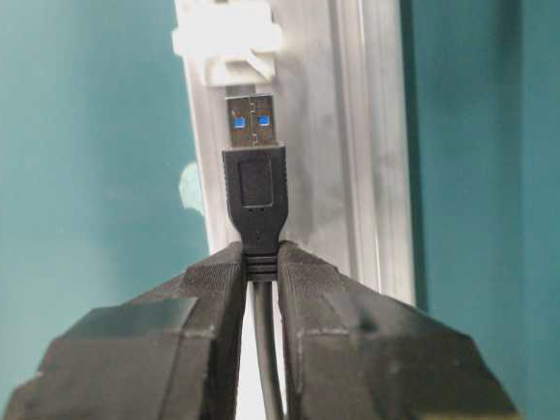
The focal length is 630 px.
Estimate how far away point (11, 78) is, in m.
0.20
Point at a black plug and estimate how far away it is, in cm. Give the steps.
Location: (255, 168)
Endpoints: (250, 96), (261, 279)
Apparent size = sqrt((261 - 250)^2 + (279 - 96)^2) = 183 px
Real size ≈ 4.6 cm
Distance = focal length * real size / apparent size = 630 * 4.6 / 183 = 15.8 cm
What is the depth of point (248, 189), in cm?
15.6
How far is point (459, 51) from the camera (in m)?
0.19
